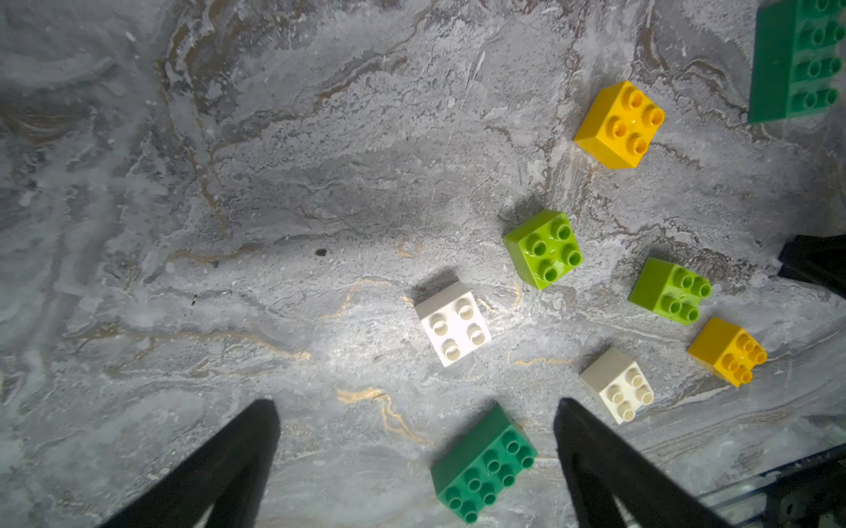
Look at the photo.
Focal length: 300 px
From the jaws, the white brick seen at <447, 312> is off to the right as seen in the photo.
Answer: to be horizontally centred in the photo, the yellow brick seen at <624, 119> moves left.
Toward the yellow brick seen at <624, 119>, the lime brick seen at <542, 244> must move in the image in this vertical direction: up.
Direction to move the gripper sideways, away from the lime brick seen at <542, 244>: left.
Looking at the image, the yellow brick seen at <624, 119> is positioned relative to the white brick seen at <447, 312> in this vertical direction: up.
